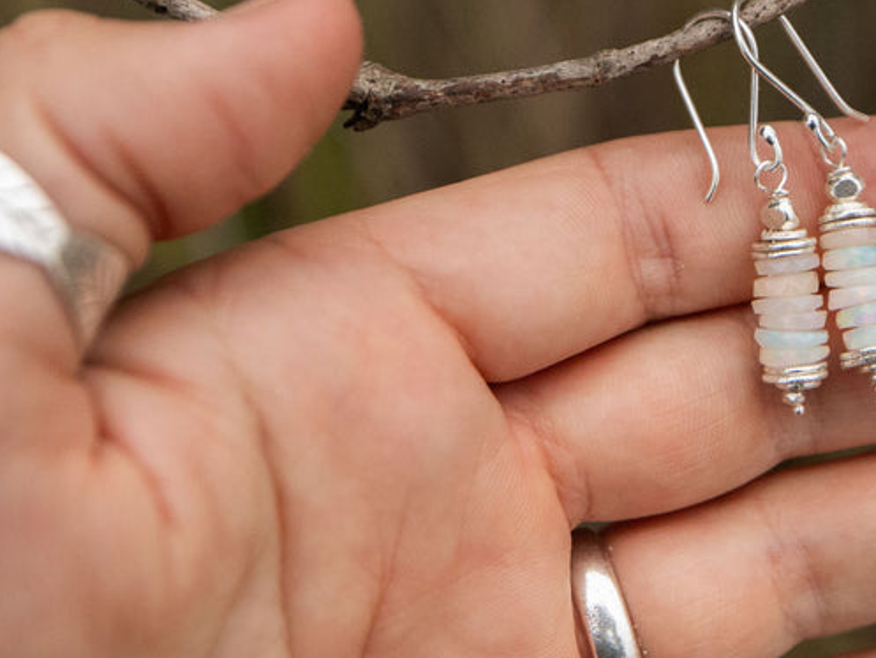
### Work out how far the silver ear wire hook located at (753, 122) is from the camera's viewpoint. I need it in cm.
13.9 centimeters.

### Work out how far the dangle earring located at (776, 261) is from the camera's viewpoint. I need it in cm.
13.4 centimeters.

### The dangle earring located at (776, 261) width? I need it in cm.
0.6 centimeters.

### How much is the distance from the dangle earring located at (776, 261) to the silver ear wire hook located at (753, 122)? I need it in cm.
1.4 centimeters.

